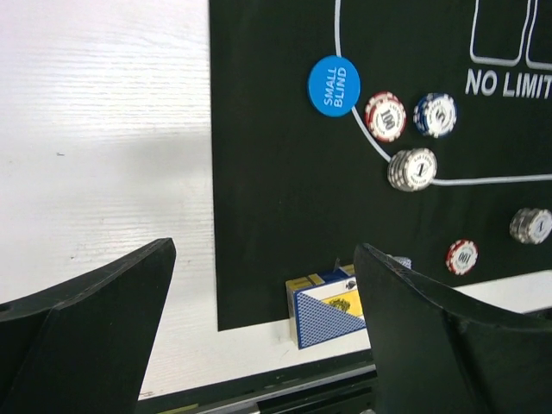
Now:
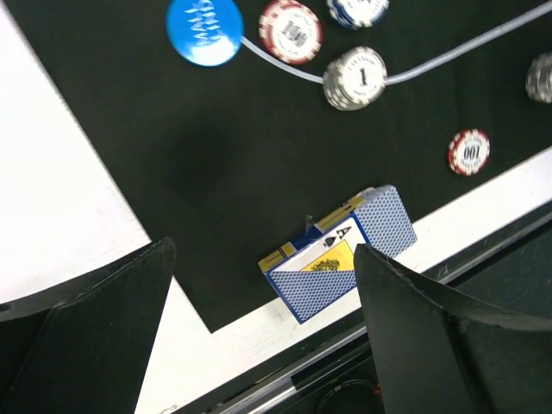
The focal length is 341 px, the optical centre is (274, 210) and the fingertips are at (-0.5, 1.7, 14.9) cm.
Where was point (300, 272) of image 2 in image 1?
[319, 302]
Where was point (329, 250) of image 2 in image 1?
[348, 292]
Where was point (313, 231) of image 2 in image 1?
[339, 272]
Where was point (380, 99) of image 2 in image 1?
[423, 191]
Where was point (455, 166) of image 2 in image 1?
[450, 263]
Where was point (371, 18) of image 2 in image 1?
[439, 133]
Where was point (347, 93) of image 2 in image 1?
[406, 176]
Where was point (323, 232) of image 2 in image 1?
[348, 275]
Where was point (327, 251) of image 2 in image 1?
[345, 292]
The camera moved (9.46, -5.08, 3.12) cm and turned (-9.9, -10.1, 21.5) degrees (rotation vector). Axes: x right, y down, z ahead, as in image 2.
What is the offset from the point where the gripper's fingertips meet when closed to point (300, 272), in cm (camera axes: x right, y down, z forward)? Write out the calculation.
Same point in image 1: (319, 302)
Lens distortion: small
Without the rotation = (319, 302) rotated by (9.9, 10.1, -21.5) degrees = (400, 211)
Parallax in x = 400 − 300 = 100 px
Pixels from centre = 400 − 274 = 126 px
Depth = (focal length × move right − pixels from centre × move ahead) ÷ parallax = (341 × 9.46 − 126 × 3.12) ÷ 100 = (3225.86 − 393.12) ÷ 100 = 2832.74 ÷ 100 = 28.3 cm
Right of the camera = (x − centre x) × depth ÷ focal length = (300 − 274) × 28.3 ÷ 341 = 2.2 cm
Down from the camera = (y − centre y) × depth ÷ focal length = (272 − 210) × 28.3 ÷ 341 = 5.1 cm
From the fingertips = (right, down, depth) − fingertips = (2.2, 5.1, 28.3) − (-0.5, 1.7, 14.9) = (2.7, 3.4, 13.4) cm
Between the fingers? no
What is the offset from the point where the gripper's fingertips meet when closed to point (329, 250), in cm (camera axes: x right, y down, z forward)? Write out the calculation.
Same point in image 1: (348, 292)
Lens distortion: small
Without the rotation = (348, 292) rotated by (9.9, 10.1, -21.5) degrees = (426, 191)
Parallax in x = 426 − 329 = 97 px
Pixels from centre = 426 − 274 = 152 px
Depth = (focal length × move right − pixels from centre × move ahead) ÷ parallax = (341 × 9.46 − 152 × 3.12) ÷ 97 = (3225.86 − 474.24) ÷ 97 = 2751.62 ÷ 97 = 28.4 cm
Right of the camera = (x − centre x) × depth ÷ focal length = (329 − 274) × 28.4 ÷ 341 = 4.6 cm
Down from the camera = (y − centre y) × depth ÷ focal length = (250 − 210) × 28.4 ÷ 341 = 3.3 cm
From the fingertips = (right, down, depth) − fingertips = (4.6, 3.3, 28.4) − (-0.5, 1.7, 14.9) = (5.1, 1.6, 13.5) cm
Between the fingers? no
